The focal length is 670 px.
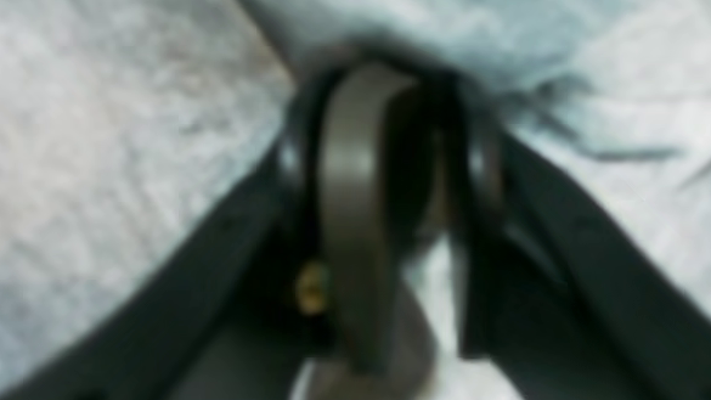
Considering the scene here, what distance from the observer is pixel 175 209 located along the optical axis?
111 millimetres

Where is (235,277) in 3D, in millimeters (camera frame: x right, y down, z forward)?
(-13, 8, 74)

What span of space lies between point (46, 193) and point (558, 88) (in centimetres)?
8.4

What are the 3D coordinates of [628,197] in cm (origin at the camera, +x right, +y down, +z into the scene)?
(4.7, 0.0, 11.1)

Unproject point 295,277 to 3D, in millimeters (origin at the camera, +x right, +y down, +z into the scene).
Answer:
(-8, 10, 89)

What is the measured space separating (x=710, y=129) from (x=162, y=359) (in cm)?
9.3

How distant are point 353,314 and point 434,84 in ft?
0.129

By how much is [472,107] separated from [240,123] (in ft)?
0.127

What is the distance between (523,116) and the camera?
10.9 cm

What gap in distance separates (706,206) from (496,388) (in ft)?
0.160

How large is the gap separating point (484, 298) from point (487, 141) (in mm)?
21

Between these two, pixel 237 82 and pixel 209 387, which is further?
pixel 237 82

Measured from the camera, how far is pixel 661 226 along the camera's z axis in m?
0.112

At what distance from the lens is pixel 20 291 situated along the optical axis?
0.112 metres

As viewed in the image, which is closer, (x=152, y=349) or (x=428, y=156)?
(x=152, y=349)

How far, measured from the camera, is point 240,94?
0.351ft

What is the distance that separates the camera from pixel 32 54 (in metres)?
0.106

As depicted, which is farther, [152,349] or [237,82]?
[237,82]

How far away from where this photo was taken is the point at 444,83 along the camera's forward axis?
0.104 meters

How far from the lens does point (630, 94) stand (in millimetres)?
106

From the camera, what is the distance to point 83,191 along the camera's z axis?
0.109 meters
